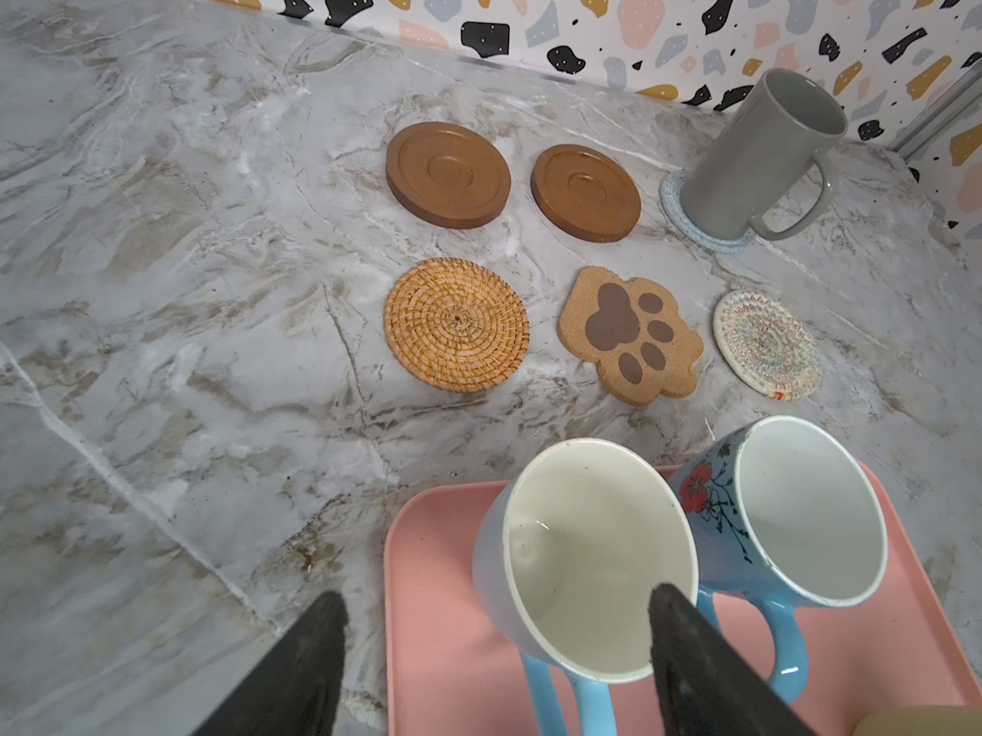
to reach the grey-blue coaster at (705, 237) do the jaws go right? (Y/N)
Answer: Y
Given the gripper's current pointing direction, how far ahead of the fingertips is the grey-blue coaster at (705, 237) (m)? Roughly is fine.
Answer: 0.37
